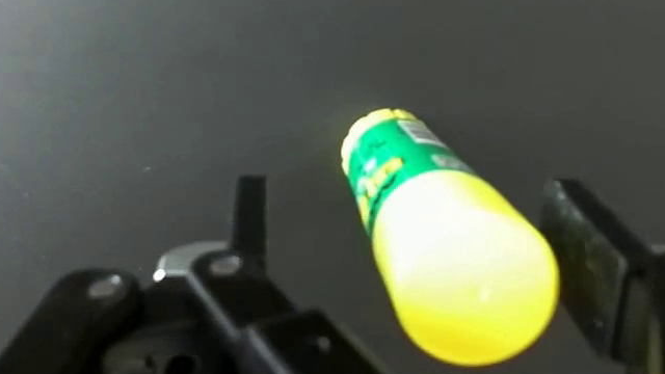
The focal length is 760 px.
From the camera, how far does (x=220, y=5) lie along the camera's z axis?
0.234m

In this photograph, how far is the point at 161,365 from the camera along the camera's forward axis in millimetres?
115

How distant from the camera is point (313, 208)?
0.254 m

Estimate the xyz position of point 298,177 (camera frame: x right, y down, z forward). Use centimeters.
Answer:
(-1.1, -0.3, 25.1)

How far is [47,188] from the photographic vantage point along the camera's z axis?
246 mm

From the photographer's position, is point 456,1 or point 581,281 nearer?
point 581,281

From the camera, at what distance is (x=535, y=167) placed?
25.6cm

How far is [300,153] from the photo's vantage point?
0.249m

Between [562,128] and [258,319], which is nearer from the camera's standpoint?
[258,319]

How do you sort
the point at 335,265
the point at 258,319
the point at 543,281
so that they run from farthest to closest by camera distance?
1. the point at 335,265
2. the point at 543,281
3. the point at 258,319

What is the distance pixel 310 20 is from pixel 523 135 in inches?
3.10

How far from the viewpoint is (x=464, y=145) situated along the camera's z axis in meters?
0.252

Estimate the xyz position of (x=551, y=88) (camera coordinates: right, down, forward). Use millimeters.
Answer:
(70, -32, 249)

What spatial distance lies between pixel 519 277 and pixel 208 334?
0.186 feet

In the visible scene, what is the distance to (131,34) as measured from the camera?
23.5 centimetres

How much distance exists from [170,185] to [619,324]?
152mm

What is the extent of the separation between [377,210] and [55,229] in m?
0.129

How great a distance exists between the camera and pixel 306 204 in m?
0.253

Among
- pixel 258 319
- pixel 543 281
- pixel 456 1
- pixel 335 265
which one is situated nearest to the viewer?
pixel 258 319

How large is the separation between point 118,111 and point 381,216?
11.4 centimetres

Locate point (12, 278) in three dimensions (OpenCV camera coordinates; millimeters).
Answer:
(-108, 31, 253)

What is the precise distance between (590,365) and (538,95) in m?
0.097
